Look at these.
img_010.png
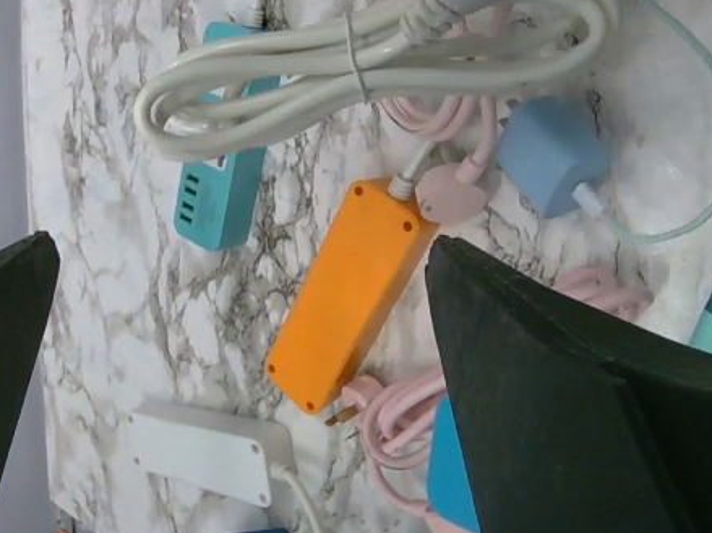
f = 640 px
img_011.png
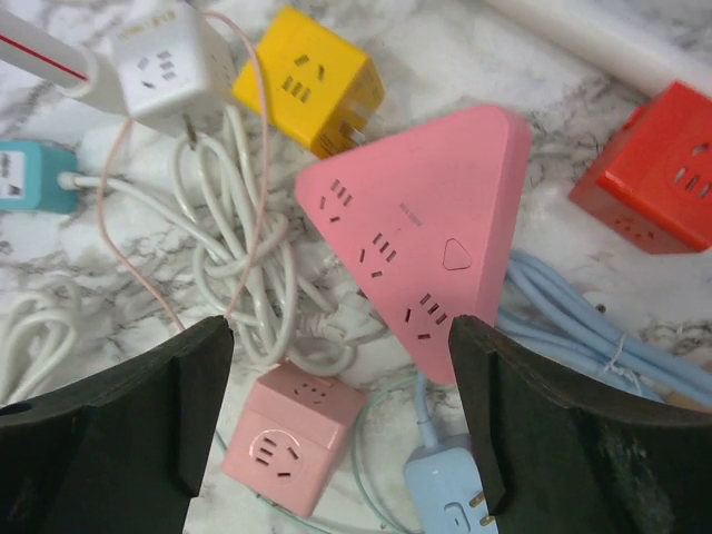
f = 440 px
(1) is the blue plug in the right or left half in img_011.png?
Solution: left
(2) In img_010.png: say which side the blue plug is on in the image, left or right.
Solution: right
